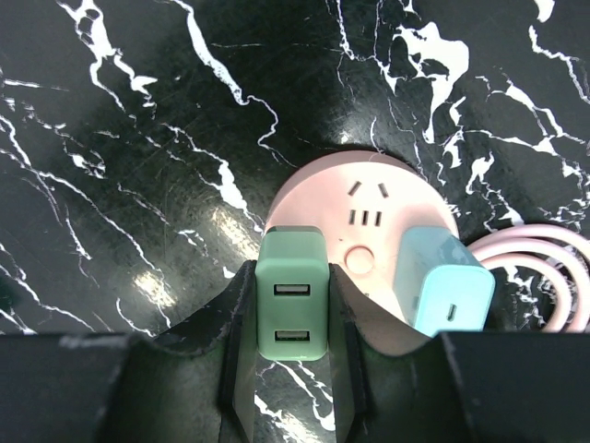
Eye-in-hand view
Tell me how far it is between pixel (23, 285) and the green plug located at (292, 307). Report lengths in cm.
20.2 cm
how far between pixel (105, 313) and the light blue charger located at (449, 293)
Report lengths in cm.
20.8 cm
Does the round pink socket hub located at (369, 198) appear closer to the camera than the light blue charger located at (449, 293) in this picture?
no
does the green plug located at (292, 307) exceed 8 cm in distance from the camera
yes
depth from camera for pixel (570, 176)
Report lengths in cm.
19.5 cm
Which has the larger depth value, pixel (128, 148) or pixel (105, 313)?
pixel (105, 313)
Could you check if pixel (23, 285) is closer to the camera than 40 cm?
yes
Does pixel (77, 326) appear deeper in the image than pixel (59, 93)?
yes
